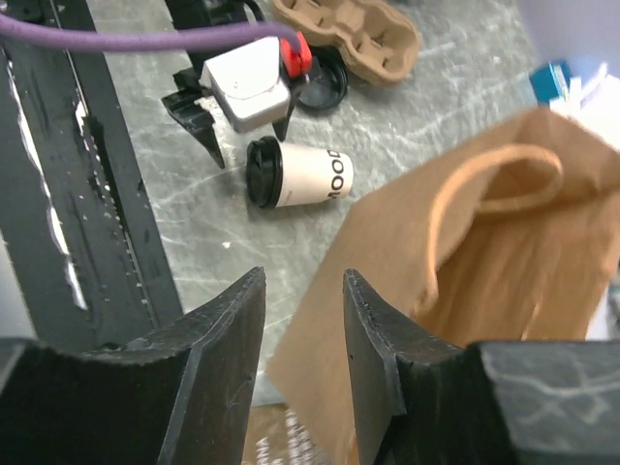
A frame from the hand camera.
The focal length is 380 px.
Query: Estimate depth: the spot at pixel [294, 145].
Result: Approximately 0.464 m.
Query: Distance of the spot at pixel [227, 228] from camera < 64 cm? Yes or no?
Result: yes
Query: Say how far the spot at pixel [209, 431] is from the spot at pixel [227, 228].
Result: approx 0.425 m
